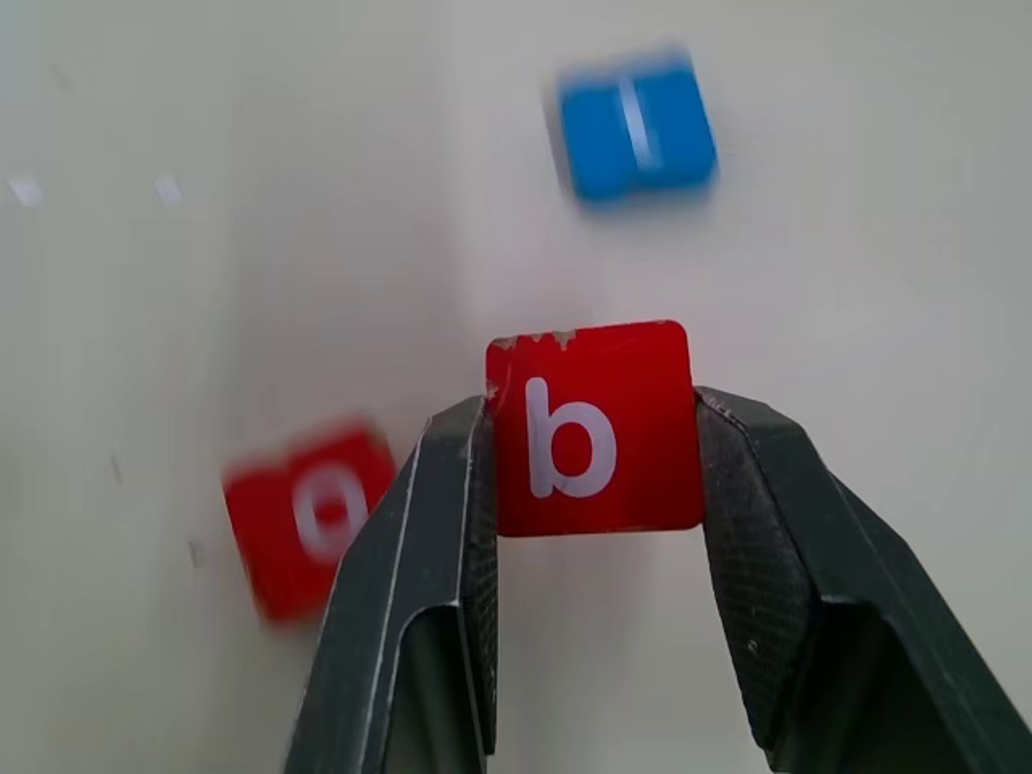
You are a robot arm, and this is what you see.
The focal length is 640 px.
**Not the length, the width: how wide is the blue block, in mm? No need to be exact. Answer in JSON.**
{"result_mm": 32}

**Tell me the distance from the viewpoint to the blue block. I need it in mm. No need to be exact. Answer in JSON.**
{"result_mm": 145}

